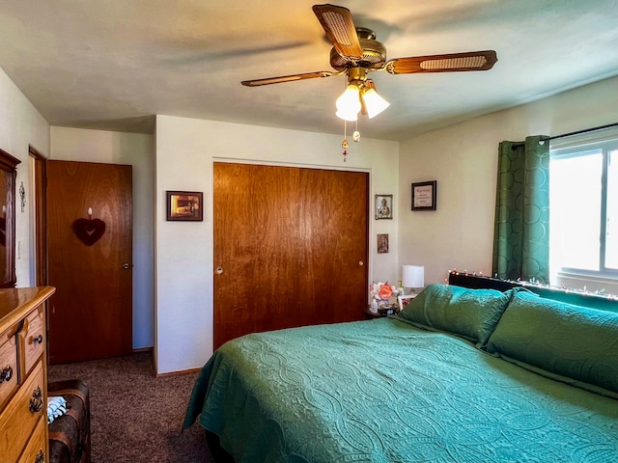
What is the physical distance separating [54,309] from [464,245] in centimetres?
395

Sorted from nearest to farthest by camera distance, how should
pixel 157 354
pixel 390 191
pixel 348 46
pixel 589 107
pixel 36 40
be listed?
pixel 348 46
pixel 36 40
pixel 589 107
pixel 157 354
pixel 390 191

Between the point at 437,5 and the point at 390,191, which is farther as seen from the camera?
the point at 390,191

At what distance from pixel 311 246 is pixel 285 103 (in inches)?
61.7

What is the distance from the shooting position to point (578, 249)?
102 inches

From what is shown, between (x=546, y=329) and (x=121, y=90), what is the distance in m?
3.05

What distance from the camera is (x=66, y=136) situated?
3650mm

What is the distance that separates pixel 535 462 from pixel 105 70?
2.83 metres

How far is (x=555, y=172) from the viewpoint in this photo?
9.02 feet

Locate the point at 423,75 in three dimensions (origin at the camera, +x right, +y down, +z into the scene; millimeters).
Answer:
(724, -986, 2336)

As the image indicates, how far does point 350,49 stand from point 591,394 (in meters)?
1.82

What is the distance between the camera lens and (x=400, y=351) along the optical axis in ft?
6.79

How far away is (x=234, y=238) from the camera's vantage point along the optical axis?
142 inches

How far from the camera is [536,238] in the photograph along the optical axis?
265cm

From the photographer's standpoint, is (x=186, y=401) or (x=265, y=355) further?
(x=186, y=401)

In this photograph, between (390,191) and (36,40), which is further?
(390,191)

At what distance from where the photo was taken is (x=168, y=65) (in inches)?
86.7

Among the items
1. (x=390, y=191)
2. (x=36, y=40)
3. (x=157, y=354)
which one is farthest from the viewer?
(x=390, y=191)

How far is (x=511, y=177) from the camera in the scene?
2.87 meters

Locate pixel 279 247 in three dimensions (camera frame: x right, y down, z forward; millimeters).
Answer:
(-303, 164, 3795)

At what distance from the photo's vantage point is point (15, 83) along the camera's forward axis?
8.11ft

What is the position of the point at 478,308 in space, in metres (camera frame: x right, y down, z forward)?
(1.06, 0.48, 2.32)

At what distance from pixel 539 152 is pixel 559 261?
81 centimetres
